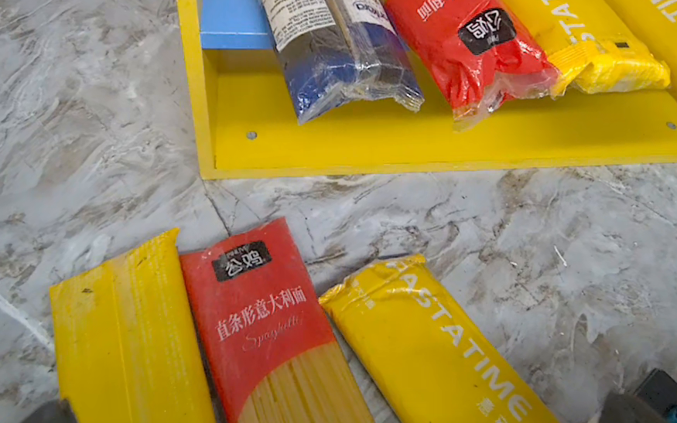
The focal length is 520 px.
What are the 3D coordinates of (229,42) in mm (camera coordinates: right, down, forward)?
(-73, -106, 337)

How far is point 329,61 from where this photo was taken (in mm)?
284

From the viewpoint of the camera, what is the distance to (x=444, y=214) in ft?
1.472

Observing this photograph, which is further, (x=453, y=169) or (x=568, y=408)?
(x=453, y=169)

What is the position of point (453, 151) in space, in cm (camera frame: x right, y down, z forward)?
(10.6, -5.3, 47.7)

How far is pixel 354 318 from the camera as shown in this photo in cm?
36.6

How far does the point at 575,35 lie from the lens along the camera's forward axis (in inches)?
12.39

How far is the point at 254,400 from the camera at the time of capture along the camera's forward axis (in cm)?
32.7

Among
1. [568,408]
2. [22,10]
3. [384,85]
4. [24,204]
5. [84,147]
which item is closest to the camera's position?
[384,85]

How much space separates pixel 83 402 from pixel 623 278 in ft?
1.313

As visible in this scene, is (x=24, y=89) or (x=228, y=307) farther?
(x=24, y=89)

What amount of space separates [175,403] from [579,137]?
1.361 feet

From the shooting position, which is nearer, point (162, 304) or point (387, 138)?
point (162, 304)

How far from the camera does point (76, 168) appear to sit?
0.437 meters

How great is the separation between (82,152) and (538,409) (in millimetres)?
393

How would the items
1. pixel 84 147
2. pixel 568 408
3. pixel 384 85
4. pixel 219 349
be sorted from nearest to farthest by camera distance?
pixel 384 85 < pixel 219 349 < pixel 568 408 < pixel 84 147

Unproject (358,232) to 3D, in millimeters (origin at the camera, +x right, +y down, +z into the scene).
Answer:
(17, 14, 431)

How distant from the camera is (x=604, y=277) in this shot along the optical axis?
16.99 inches

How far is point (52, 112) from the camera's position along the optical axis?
18.39 inches

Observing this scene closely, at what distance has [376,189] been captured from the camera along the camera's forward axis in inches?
17.98

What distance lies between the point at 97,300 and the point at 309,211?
168mm

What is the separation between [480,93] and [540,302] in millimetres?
183

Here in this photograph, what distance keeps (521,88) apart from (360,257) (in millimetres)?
176
